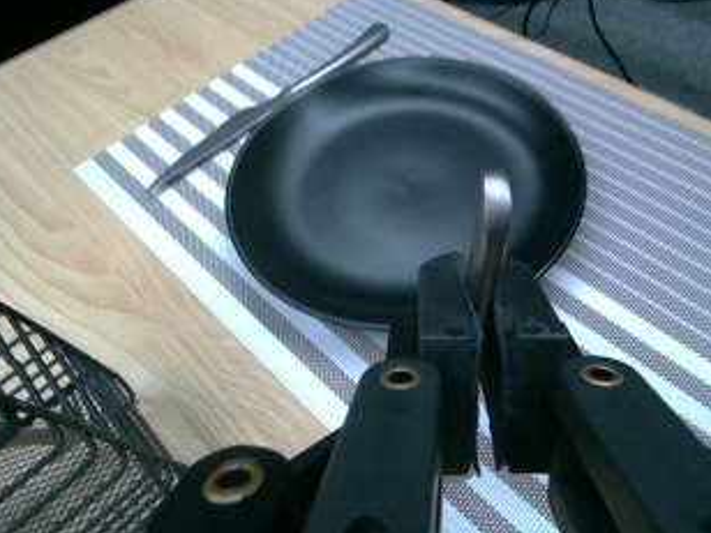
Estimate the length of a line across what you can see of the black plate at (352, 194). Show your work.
Physical size ≈ 20.8 cm
Edges: (236, 247), (565, 127)
Size in pixels = √((565 - 236)² + (247 - 127)²) = 350 px
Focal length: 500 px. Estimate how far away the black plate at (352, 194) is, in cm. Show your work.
Distance from the camera = focal length × physical size / size in pixels = 500 × 20.8 / 350 = 29.7 cm
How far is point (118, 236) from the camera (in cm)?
32.0
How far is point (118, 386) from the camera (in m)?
0.251
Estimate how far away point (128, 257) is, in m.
0.310
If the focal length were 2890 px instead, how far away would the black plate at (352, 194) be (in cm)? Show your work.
Distance from the camera = focal length × physical size / size in pixels = 2890 × 20.8 / 350 = 171.7 cm
